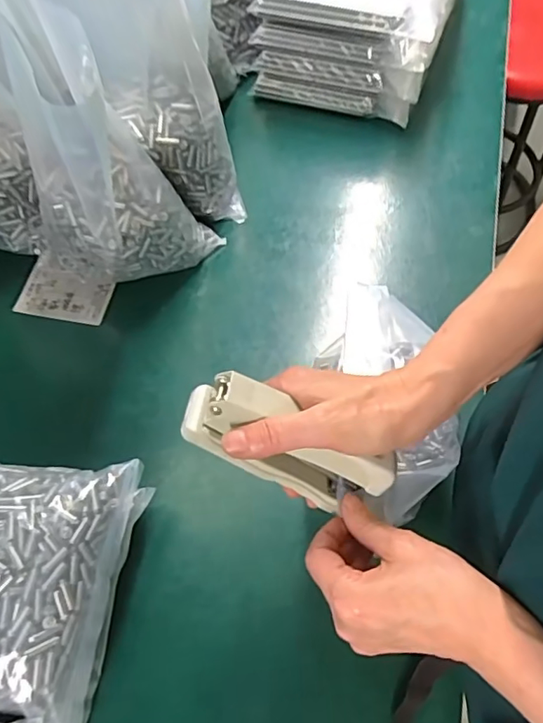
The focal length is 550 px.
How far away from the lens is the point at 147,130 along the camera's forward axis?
552mm

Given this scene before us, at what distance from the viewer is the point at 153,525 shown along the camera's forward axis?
45.0 cm

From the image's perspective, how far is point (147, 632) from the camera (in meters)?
0.398

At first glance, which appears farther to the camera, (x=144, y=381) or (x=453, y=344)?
(x=144, y=381)

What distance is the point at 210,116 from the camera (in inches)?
22.59

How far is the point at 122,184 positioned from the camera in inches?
20.53

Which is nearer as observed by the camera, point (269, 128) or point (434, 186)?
point (434, 186)

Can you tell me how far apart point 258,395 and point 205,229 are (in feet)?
1.155

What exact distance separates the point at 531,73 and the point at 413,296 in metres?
0.906

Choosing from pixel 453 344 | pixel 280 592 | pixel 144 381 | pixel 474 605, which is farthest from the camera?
pixel 144 381

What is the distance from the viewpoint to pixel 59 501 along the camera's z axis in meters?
0.369

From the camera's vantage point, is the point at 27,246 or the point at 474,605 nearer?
the point at 474,605

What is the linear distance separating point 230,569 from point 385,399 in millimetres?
228

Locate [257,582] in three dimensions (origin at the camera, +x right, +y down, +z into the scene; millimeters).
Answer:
(-11, 181, 419)

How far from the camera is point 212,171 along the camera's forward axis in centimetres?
59.2

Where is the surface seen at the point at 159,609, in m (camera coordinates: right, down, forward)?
(-0.088, 0.196, 0.409)

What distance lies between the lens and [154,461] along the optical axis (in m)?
0.476

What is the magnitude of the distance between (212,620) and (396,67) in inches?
22.84

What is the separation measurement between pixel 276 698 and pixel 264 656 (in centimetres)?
3.2

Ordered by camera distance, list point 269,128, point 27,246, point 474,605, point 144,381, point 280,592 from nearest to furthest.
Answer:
point 474,605
point 280,592
point 144,381
point 27,246
point 269,128

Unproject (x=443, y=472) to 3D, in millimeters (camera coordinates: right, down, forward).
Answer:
(116, 76, 354)

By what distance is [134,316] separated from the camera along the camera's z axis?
0.568m

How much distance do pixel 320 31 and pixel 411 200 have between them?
7.79 inches
